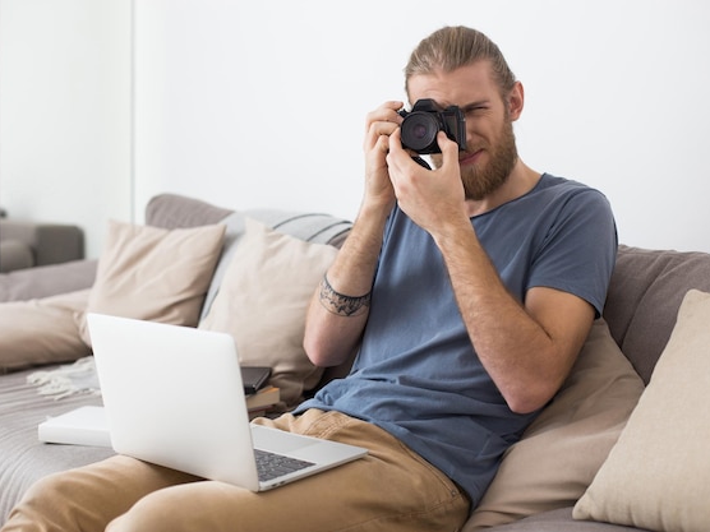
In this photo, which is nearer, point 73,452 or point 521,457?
point 521,457

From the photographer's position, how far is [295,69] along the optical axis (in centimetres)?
304

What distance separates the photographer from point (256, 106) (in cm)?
321

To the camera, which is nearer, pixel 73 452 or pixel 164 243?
pixel 73 452

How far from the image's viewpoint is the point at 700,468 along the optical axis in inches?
56.2

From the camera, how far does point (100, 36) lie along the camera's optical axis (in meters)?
3.81

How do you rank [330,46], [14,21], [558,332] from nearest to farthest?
[558,332]
[330,46]
[14,21]

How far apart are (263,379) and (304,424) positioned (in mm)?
415

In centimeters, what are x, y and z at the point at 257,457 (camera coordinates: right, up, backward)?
(-14, -28, -157)

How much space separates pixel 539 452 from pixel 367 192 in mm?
546

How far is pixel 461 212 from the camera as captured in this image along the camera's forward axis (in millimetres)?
1686

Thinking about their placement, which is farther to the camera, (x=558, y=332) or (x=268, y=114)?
(x=268, y=114)

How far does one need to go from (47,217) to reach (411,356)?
94.6 inches

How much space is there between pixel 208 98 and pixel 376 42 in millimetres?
859

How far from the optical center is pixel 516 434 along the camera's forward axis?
69.1 inches

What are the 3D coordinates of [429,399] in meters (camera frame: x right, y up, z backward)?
(0.12, -0.21, -1.70)

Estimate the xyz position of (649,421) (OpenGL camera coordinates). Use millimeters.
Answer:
(424, -224, -1528)

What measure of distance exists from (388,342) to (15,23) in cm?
245

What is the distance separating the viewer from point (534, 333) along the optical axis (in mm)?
1601

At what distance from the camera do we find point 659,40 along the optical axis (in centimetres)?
211

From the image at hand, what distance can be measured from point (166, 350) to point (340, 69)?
5.17 ft

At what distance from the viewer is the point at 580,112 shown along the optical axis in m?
2.27

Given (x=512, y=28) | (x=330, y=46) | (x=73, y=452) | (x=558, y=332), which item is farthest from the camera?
(x=330, y=46)
